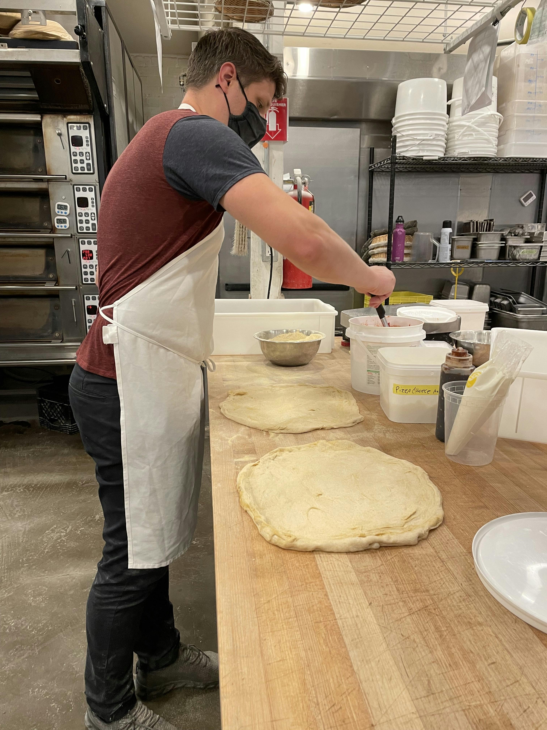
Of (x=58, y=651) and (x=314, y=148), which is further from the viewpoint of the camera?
(x=314, y=148)

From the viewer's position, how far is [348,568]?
708mm

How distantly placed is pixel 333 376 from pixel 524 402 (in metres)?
0.74

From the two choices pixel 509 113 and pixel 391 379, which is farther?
pixel 509 113

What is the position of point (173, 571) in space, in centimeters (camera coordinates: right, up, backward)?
(-41, -85, -199)

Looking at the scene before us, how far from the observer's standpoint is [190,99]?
3.79 feet

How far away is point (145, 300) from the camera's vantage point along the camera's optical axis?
3.46 ft

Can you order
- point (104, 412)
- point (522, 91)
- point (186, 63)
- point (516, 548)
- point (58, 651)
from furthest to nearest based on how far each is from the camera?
point (186, 63), point (522, 91), point (58, 651), point (104, 412), point (516, 548)

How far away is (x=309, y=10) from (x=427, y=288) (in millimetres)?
2576

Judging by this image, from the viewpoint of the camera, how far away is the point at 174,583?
75.5 inches

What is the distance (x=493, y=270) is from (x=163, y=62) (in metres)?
3.18

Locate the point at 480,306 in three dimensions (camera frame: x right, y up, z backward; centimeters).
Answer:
(103, 29, -240)

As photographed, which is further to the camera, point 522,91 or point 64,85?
point 522,91

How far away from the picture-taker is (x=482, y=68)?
135 centimetres

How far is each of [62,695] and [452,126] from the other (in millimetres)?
3641

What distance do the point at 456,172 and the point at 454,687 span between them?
399 centimetres

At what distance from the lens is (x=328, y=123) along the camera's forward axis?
3.73m

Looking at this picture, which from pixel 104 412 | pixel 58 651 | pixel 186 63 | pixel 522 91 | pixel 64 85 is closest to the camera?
pixel 104 412

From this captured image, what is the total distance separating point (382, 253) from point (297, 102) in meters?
1.27

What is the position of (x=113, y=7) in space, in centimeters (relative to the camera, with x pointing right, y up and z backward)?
(-107, 238, -321)

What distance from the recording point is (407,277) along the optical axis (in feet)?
12.8

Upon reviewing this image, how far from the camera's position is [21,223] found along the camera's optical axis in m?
3.01

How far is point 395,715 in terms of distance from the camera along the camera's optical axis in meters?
0.49
